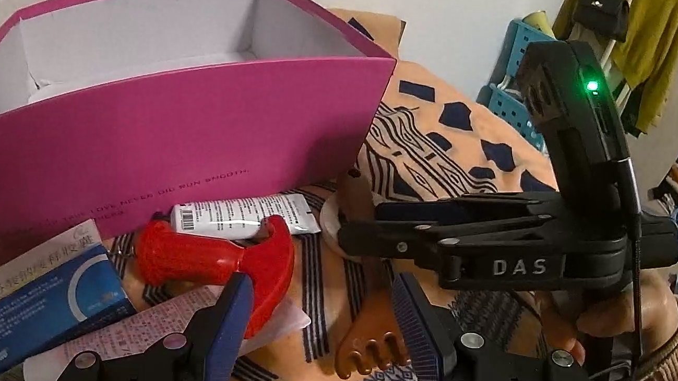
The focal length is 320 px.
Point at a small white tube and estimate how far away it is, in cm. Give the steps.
Location: (233, 219)
Edges: (243, 198), (246, 238)
Span in the image = √((246 - 243)² + (238 - 198)²) = 40 px
Physical span ≈ 2.5 cm
Distance = focal length × physical span / span in the image = 320 × 2.5 / 40 = 20.0 cm
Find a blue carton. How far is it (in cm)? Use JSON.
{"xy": [59, 292], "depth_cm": 11.5}
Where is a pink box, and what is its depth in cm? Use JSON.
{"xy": [114, 106], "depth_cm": 11.7}
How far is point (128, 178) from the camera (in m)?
0.149
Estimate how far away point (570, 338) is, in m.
0.123
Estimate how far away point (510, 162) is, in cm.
34.3
